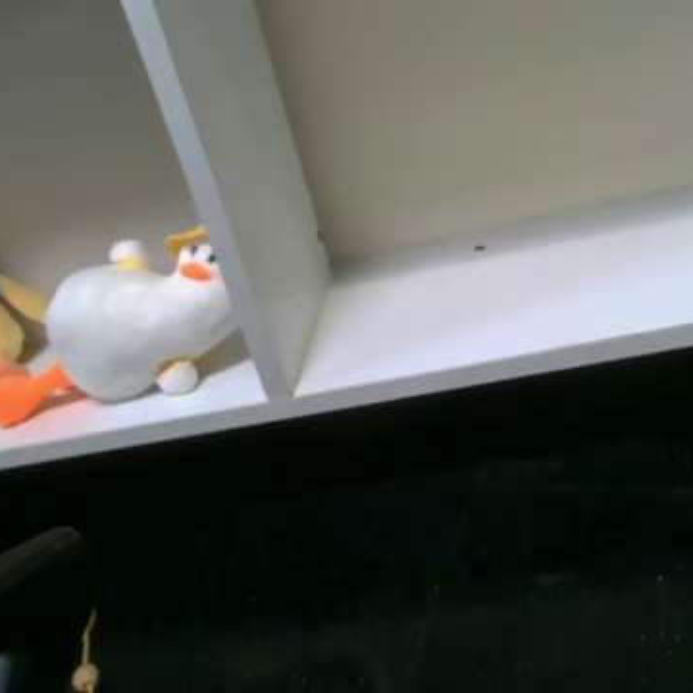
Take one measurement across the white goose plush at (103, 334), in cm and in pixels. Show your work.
True size ~ 7.4 cm
Edges: (91, 268), (116, 399)
Size in pixels = sqrt((116 - 91)**2 + (399 - 268)**2) = 133 px
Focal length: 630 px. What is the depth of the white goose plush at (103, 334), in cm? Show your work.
Distance = focal length * true size / size in pixels = 630 * 7.4 / 133 = 35.1 cm
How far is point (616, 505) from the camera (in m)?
0.33
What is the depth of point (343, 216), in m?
0.48
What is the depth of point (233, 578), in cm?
34.7
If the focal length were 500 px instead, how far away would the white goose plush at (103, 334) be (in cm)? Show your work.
Distance = focal length * true size / size in pixels = 500 * 7.4 / 133 = 27.8 cm
